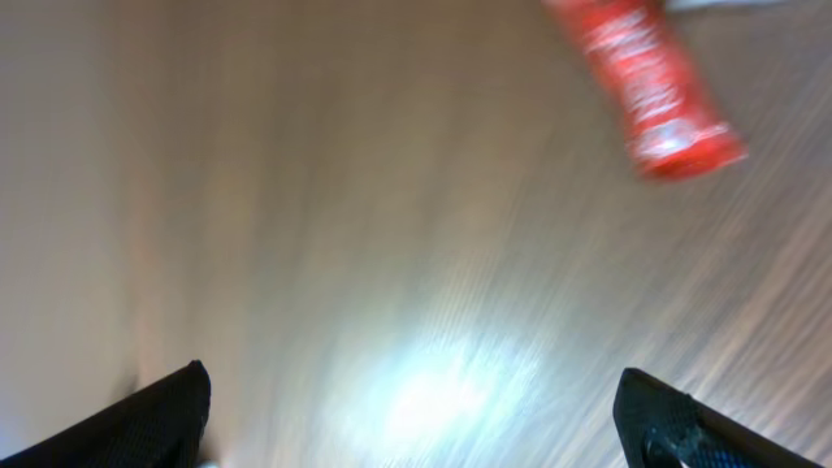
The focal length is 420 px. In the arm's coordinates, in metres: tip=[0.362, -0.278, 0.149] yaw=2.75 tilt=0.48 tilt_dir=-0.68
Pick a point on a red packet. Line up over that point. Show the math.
Red packet: pixel (685, 143)
Spot straight below the gripper: (544, 219)
Offset right in the image: about 0.061 m
Offset up in the image: about 0.044 m
Image right, in the arm's axes = (cos(yaw), sin(yaw)) = (cos(2.75), sin(2.75)) = (-0.924, 0.382)
Image up, in the arm's axes = (-sin(yaw), cos(yaw)) = (-0.382, -0.924)
Move = offset right * image right + offset up * image up = 0.061 * (-0.924, 0.382) + 0.044 * (-0.382, -0.924) = (-0.073, -0.017) m
Target = tip + move = (0.362, -0.278) + (-0.073, -0.017) = (0.289, -0.295) m
Length of the move = sqrt((-0.073)^2 + (-0.017)^2) = 0.075 m
Lined up to begin with (within 0.02 m)? 0.075 >= 0.02, so no
